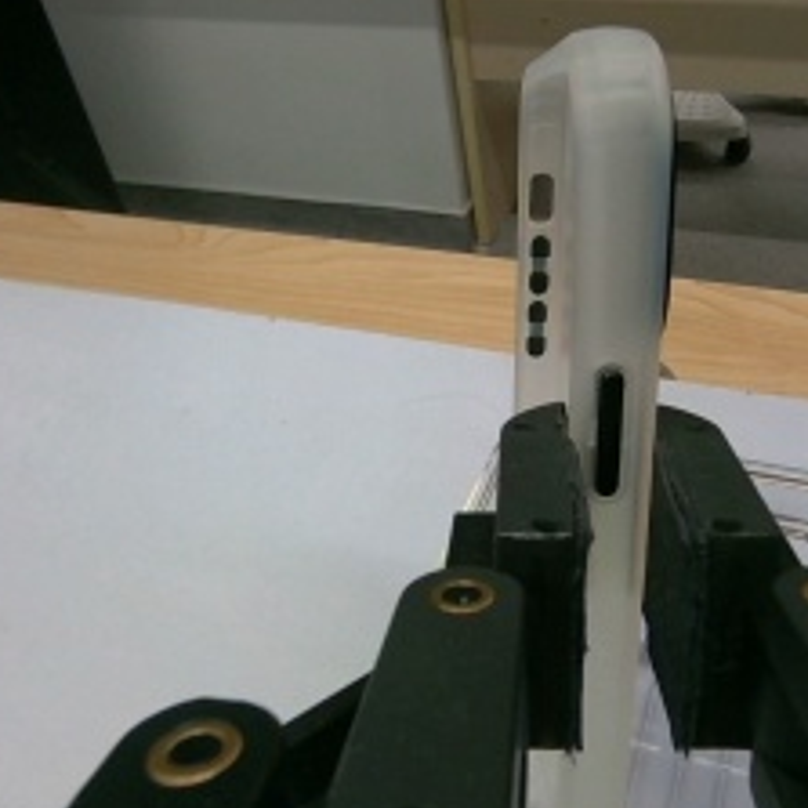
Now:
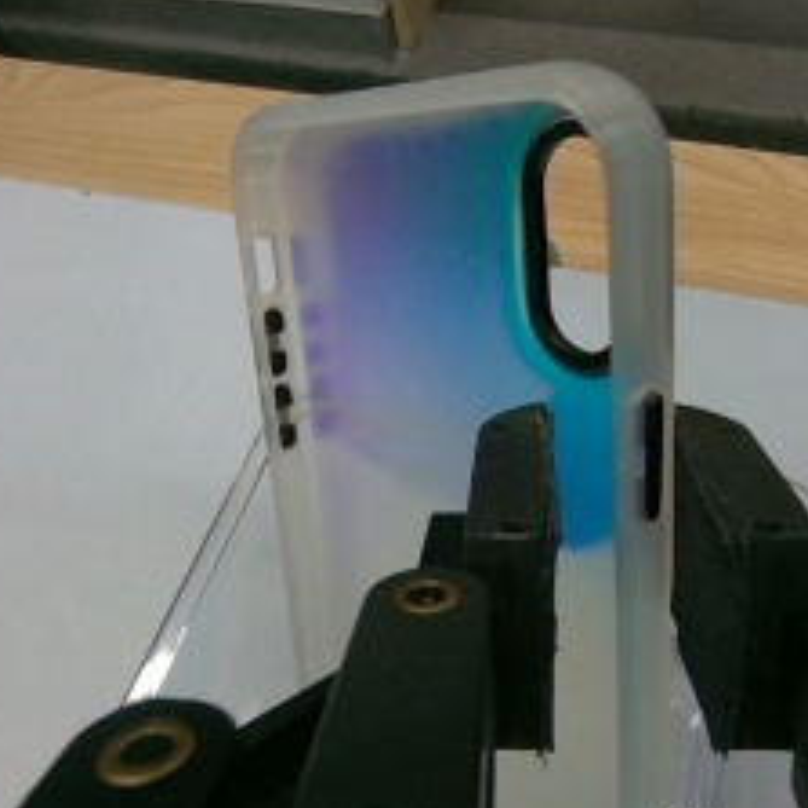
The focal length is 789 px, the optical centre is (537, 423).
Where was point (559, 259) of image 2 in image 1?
[675, 381]
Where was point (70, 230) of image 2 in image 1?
[258, 347]
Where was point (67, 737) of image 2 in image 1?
hidden
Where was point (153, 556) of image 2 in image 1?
[335, 606]
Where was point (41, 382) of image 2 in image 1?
[234, 463]
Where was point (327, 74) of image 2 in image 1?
hidden
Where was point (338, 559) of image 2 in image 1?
hidden
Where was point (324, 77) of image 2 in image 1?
hidden
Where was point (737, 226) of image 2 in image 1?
out of view
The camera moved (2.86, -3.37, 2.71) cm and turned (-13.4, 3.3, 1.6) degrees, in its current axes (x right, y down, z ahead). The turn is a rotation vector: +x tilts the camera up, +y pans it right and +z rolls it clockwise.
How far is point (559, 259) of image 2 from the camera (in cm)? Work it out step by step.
Same point in image 1: (675, 381)
Lens distortion: small
Without the rotation = (675, 381) rotated by (13.4, -3.3, -1.6) degrees = (629, 188)
Shift in y = 188 - 259 = -71 px
Pixels from centre = 188 - 423 = -235 px
Depth = (focal length * move down - pixels from centre * move ahead) / shift = (789 * (-3.37) - (-235) * 2.71) / (-71) = (-2658.93 - (-636.85)) / (-71) = -2022.08 / (-71) = 28.5 cm
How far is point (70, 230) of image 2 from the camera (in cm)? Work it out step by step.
Same point in image 1: (258, 347)
Lens distortion: small
Without the rotation = (258, 347) rotated by (13.4, -3.3, -1.6) degrees = (185, 158)
Shift in x = 185 - 70 = 115 px
Pixels from centre = 185 - 537 = -352 px
Depth = (focal length * move right - pixels from centre * move ahead) / shift = (789 * 2.86 - (-352) * 2.71) / 115 = (2256.54 - (-953.92)) / 115 = 3210.46 / 115 = 27.9 cm
